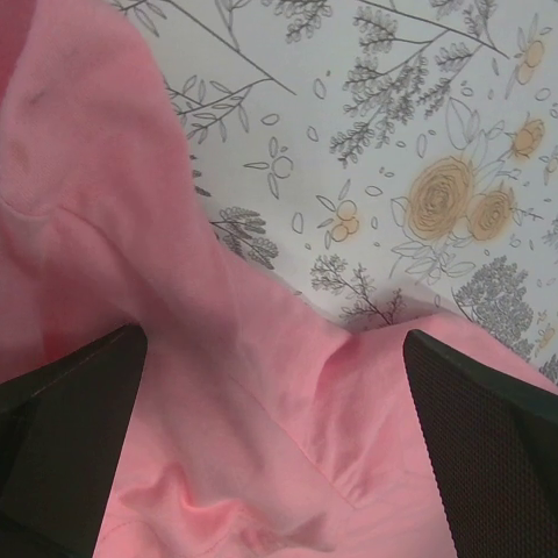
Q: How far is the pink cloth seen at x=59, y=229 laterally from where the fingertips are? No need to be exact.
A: Close to 6 cm to the left.
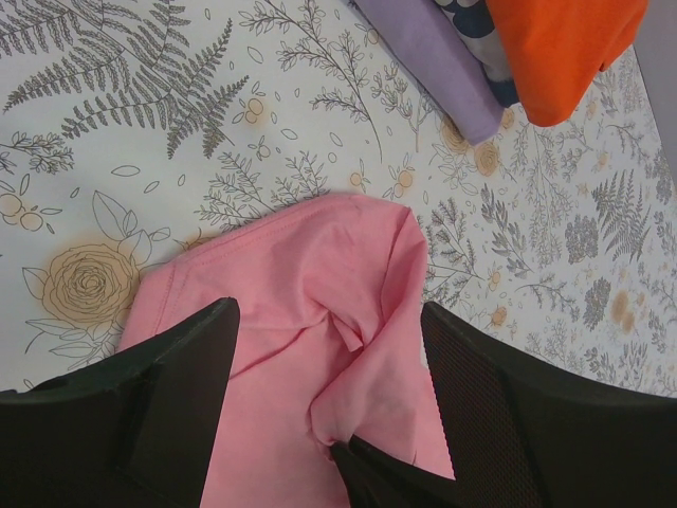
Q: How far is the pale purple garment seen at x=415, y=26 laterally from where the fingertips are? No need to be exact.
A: Close to 5 cm to the right.
